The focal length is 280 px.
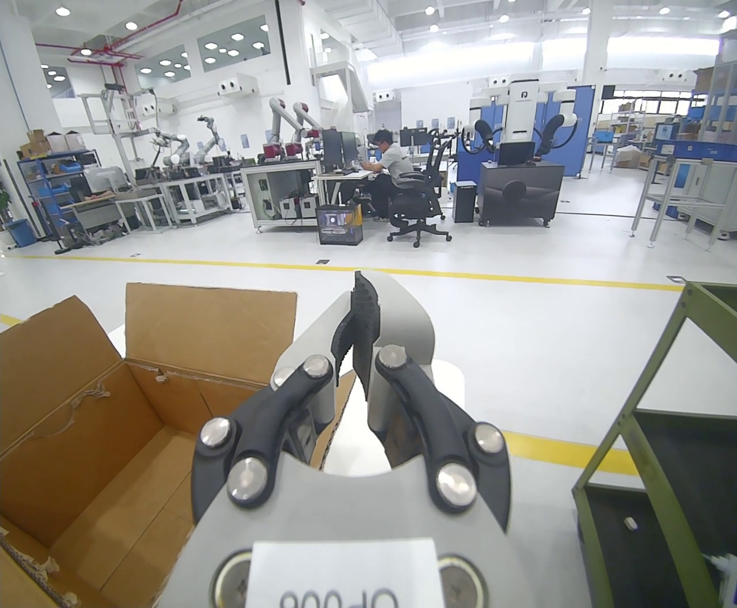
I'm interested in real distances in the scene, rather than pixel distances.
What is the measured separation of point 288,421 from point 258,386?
1.000 ft

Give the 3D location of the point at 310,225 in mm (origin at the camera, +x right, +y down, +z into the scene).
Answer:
(-695, -922, 3756)

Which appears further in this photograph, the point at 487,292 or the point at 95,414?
the point at 487,292

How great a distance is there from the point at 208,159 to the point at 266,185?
2.205 meters

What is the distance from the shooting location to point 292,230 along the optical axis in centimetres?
369.9

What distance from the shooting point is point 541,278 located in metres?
2.063

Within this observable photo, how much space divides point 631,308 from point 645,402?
820mm

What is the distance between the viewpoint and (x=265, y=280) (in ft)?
8.060

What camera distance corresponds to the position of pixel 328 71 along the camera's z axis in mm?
5136

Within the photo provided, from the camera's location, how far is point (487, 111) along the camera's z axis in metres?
3.172

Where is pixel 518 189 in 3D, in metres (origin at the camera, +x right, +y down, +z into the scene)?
(1.698, -1.127, 2.906)

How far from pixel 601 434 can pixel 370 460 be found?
3.673 ft

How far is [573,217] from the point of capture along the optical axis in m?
3.228

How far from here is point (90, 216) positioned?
12.581ft

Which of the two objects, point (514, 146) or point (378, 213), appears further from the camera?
point (378, 213)

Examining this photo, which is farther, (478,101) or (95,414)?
(478,101)

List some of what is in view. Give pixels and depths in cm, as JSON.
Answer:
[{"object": "box", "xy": [86, 402], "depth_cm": 36.7}]

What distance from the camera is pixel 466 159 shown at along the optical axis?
3.542m
